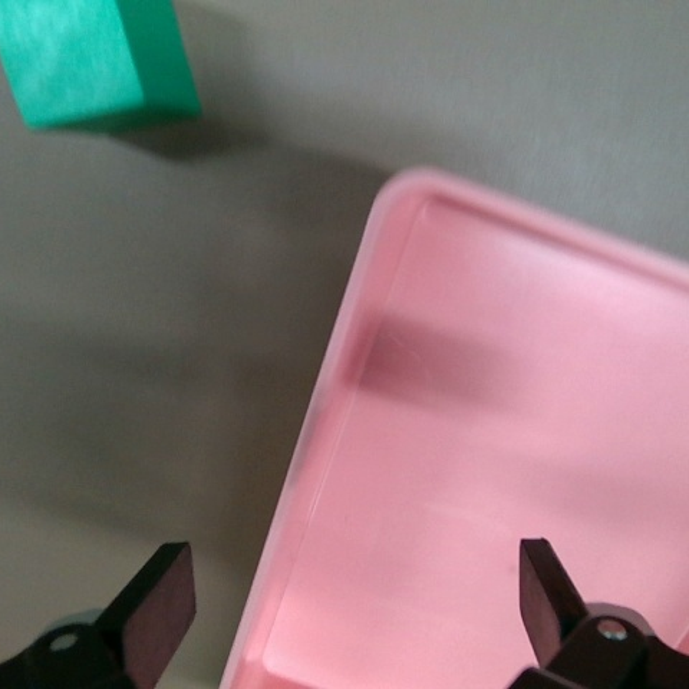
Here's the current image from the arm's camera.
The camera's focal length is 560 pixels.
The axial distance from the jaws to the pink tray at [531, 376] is 4.0 inches.
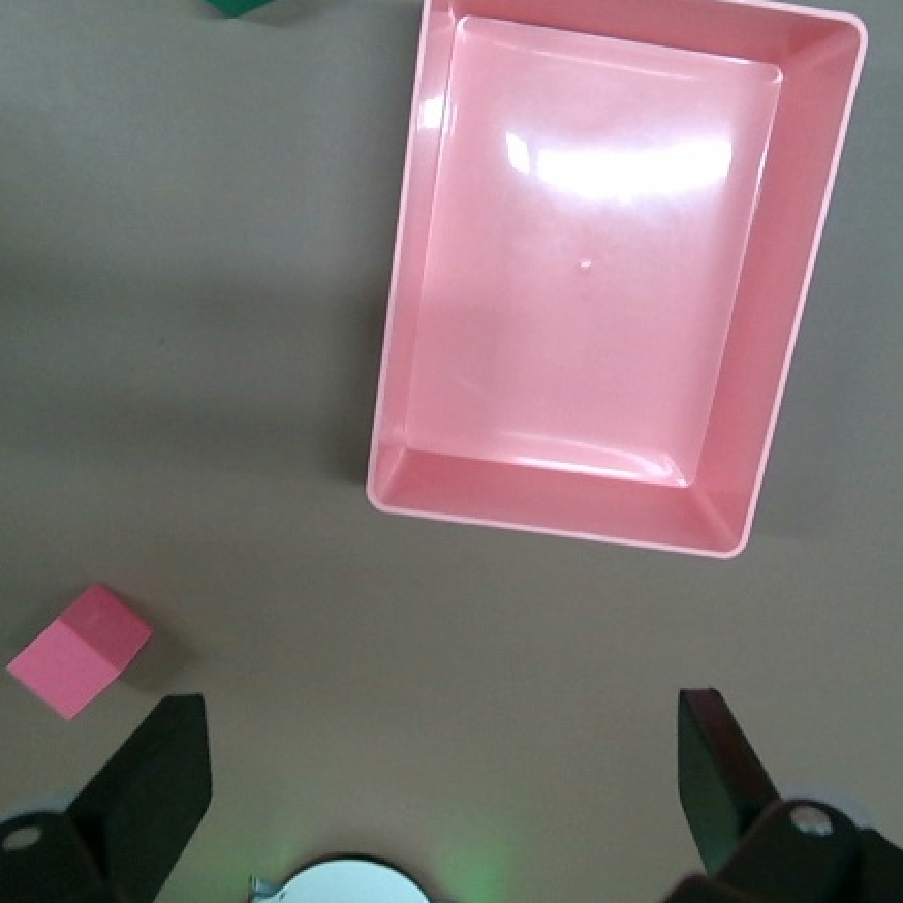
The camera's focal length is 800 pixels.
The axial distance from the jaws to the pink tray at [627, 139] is 15.4 inches.
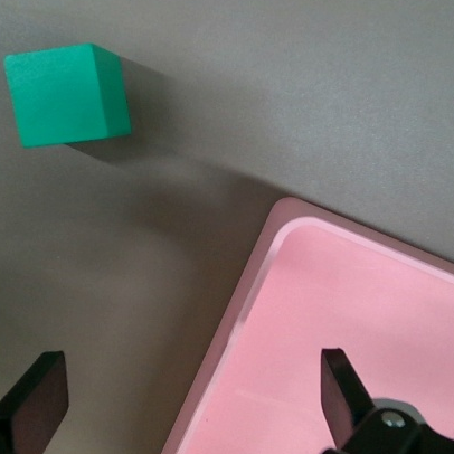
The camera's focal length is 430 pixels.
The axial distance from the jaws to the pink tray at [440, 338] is 4.6 inches.
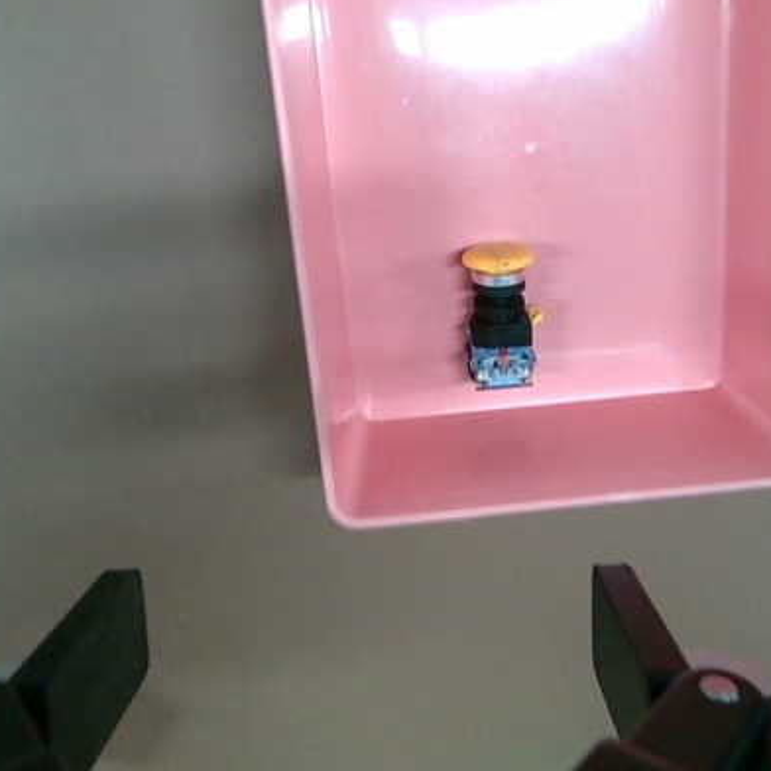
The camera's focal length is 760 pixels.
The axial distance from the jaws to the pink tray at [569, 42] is 10.0 inches.
